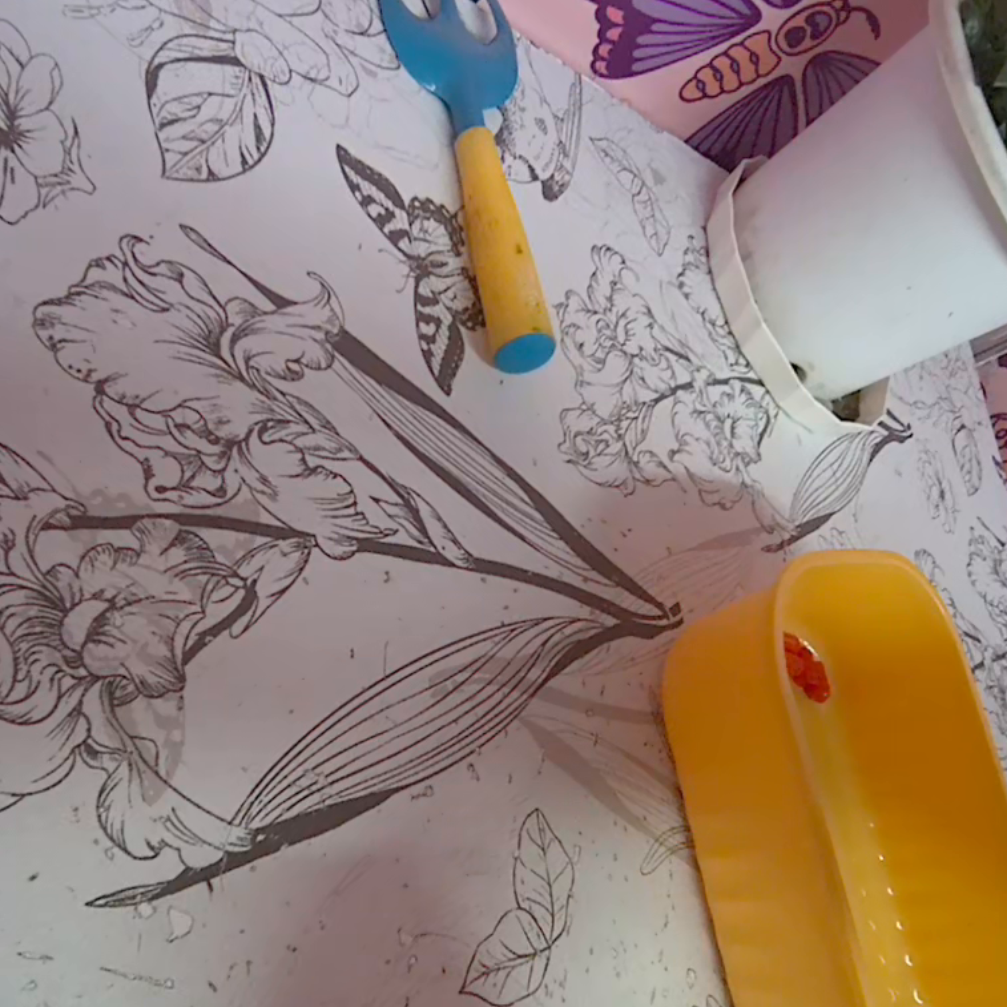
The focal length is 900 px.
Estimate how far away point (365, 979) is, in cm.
25.9
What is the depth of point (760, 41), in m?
0.507
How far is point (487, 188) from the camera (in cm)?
36.9
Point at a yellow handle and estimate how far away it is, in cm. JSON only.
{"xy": [498, 240], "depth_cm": 36.0}
